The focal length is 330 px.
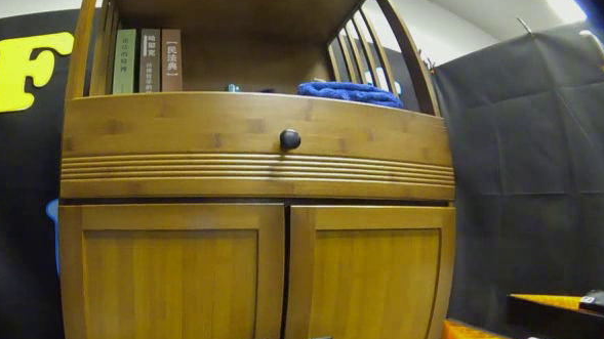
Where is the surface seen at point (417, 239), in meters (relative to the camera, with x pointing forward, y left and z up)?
(0.461, -0.179, -0.103)

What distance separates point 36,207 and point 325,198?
2.400 feet

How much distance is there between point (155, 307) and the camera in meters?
0.336

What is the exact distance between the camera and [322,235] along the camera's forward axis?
0.417 meters

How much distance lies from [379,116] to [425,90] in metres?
0.136

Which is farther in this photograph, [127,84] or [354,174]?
[127,84]

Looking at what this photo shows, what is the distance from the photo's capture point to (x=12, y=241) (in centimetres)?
58.4

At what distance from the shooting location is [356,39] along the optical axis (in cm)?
84.3

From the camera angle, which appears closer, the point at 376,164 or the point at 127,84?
the point at 376,164

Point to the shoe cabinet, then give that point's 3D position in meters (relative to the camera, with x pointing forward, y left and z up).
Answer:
(257,162), at (0.404, 0.054, 0.010)

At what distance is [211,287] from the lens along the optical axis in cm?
36.6

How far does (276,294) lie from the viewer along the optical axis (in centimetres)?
39.0

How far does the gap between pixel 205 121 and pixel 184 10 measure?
542mm

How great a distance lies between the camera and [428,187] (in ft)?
1.531

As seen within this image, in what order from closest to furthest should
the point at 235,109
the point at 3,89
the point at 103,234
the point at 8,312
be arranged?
the point at 103,234
the point at 235,109
the point at 8,312
the point at 3,89

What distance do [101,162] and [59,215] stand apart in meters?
0.093

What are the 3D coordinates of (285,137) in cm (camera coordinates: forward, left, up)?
(40.5, 1.9, 4.4)

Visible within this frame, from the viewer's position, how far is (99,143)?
1.149 ft
